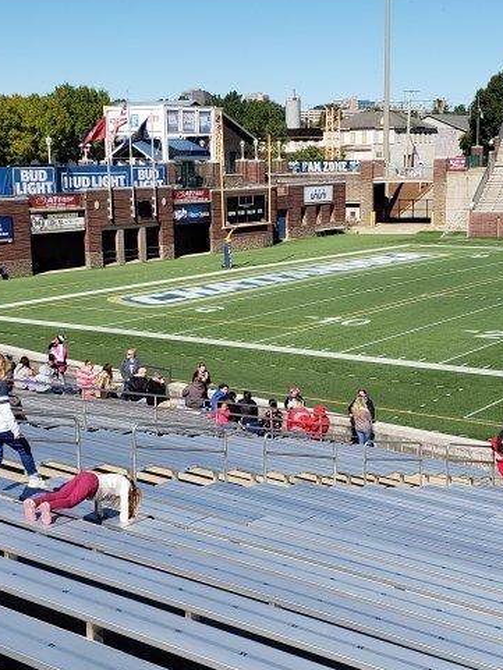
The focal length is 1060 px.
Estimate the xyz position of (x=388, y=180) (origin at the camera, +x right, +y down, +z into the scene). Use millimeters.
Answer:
(9313, -10522, 71926)

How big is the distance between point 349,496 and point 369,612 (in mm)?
5617

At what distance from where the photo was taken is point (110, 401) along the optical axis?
19757 mm

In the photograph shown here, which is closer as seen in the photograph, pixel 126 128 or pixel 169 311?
pixel 169 311

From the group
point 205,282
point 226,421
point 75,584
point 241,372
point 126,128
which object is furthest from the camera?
point 126,128

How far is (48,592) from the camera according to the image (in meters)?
6.28

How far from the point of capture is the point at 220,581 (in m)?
7.01

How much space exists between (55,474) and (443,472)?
7.29 meters

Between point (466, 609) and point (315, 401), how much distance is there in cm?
1834

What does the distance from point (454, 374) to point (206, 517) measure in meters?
19.5

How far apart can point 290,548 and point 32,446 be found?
5.51 meters

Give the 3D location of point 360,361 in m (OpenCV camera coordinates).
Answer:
(3.09, 0.75, 29.91)

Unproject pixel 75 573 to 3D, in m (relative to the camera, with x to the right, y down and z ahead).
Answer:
(-1.13, 1.54, 6.88)

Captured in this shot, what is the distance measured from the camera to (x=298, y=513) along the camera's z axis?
34.7 ft

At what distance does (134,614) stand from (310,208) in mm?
60496

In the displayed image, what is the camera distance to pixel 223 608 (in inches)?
251

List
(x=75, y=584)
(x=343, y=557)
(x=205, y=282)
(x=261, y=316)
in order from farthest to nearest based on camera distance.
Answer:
(x=205, y=282) → (x=261, y=316) → (x=343, y=557) → (x=75, y=584)

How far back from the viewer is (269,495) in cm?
1167

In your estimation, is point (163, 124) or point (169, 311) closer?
point (169, 311)

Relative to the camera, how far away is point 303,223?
2570 inches

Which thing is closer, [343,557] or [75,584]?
[75,584]

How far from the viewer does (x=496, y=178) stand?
68.1 metres

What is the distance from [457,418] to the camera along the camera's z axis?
941 inches
